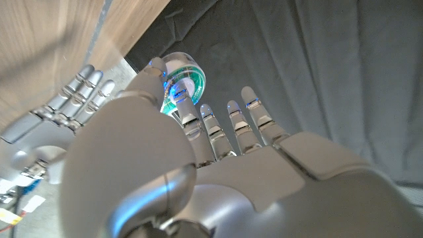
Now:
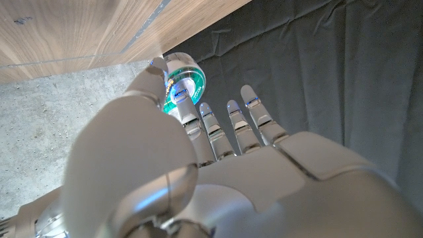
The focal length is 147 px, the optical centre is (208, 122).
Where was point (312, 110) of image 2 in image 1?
[280, 64]
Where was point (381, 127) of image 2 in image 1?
[338, 59]
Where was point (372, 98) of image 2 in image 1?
[326, 36]
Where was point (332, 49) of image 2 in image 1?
[282, 0]
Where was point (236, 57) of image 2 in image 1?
[198, 36]
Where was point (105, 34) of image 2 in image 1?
[56, 60]
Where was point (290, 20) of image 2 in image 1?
out of view
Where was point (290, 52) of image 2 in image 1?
[246, 15]
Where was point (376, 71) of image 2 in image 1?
[323, 9]
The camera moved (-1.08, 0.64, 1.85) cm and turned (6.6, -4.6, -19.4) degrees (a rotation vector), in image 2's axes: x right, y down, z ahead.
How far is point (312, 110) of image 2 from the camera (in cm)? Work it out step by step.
Match in image 1: (280, 64)
Lens distortion: small
Without the rotation = (280, 64) rotated by (-6.6, 4.6, 19.4) degrees = (306, 109)
Parallax in x = 306 − 312 = -6 px, too small to triangulate
Depth by eye ≈ 44.1 cm
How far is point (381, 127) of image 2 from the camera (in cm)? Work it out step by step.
Match in image 1: (338, 59)
Lens distortion: small, but non-square pixels can throw off triangulation
Depth by eye ≈ 35.3 cm
